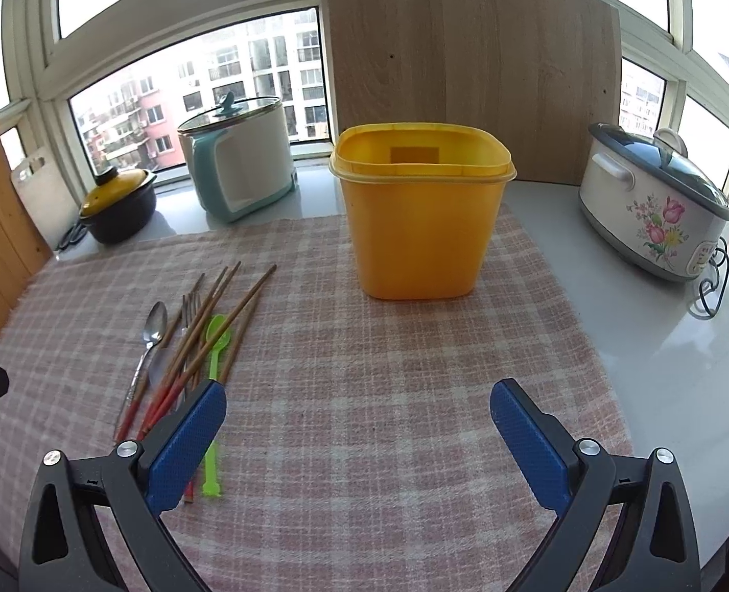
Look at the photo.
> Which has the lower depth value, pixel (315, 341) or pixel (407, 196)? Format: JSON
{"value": "pixel (407, 196)"}
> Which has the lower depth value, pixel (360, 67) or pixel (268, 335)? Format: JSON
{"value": "pixel (268, 335)"}
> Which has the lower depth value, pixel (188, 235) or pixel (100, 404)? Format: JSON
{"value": "pixel (100, 404)"}
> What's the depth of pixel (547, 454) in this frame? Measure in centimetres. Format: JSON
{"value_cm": 6.6}
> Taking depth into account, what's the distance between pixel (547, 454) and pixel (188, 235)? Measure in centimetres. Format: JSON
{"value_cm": 48.0}
